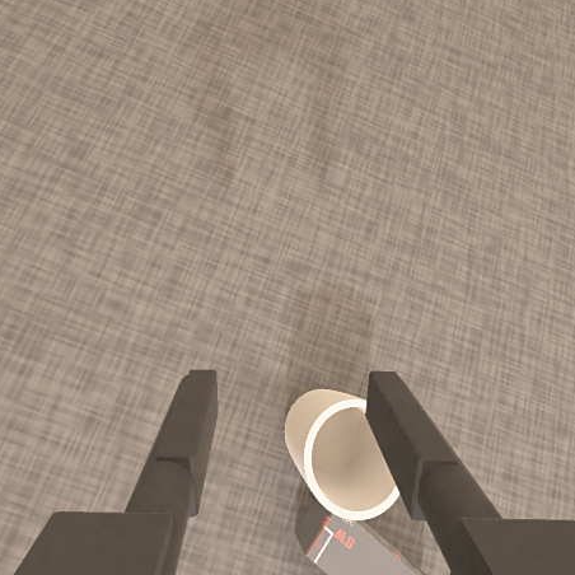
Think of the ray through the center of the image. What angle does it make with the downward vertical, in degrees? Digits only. 16
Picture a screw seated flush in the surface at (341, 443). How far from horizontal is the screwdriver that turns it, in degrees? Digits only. 90
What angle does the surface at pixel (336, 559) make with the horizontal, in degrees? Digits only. 0
